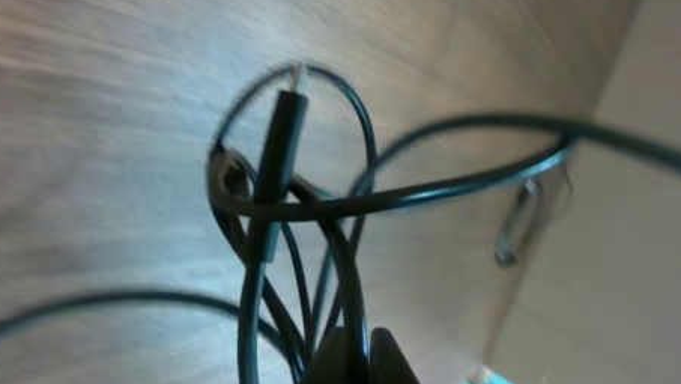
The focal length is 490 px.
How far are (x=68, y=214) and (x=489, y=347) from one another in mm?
817

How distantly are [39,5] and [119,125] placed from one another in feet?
0.164

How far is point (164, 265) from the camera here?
0.237 meters

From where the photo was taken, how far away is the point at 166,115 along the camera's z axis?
0.206 metres

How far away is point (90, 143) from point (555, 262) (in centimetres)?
82.2

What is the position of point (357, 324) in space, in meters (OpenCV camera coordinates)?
(0.003, 0.024, 0.090)

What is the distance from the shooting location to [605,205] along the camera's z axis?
0.798 meters

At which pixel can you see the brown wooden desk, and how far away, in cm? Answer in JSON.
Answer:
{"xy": [63, 88], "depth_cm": 17.2}

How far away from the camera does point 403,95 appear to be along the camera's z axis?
0.335m

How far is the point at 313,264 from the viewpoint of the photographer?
0.332m

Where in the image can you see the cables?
[289, 210]

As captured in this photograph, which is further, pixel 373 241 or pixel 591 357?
pixel 591 357

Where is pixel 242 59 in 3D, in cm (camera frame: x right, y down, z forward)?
(-4.4, -6.0, 22.3)

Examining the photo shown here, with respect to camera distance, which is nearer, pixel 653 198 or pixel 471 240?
pixel 471 240

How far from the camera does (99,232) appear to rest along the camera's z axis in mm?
204

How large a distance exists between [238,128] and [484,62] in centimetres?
25.5

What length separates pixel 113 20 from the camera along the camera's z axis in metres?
0.175

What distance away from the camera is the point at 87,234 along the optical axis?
7.90 inches
